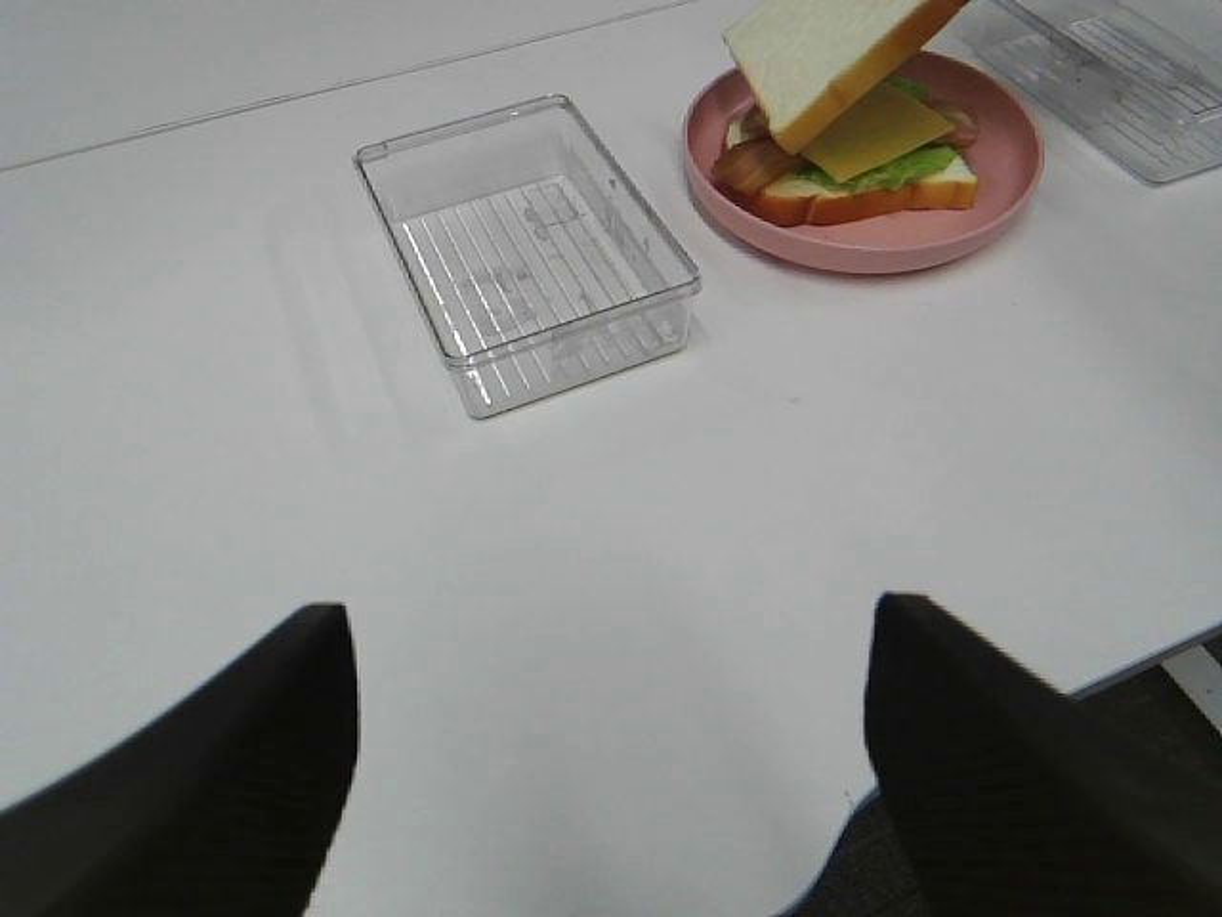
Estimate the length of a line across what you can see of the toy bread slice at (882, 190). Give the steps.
Actual size: about 13.2 cm
Endpoints: (745, 206), (977, 180)
Apparent size = sqrt((977 - 745)^2 + (206 - 180)^2) = 233 px
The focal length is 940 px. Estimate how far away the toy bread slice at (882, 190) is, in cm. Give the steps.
Depth = focal length * actual size / apparent size = 940 * 13.2 / 233 = 53.3 cm
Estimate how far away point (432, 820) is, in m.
0.35
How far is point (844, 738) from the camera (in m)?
0.36
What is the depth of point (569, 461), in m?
0.45
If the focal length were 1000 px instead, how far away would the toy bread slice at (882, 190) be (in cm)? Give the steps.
Depth = focal length * actual size / apparent size = 1000 * 13.2 / 233 = 56.7 cm
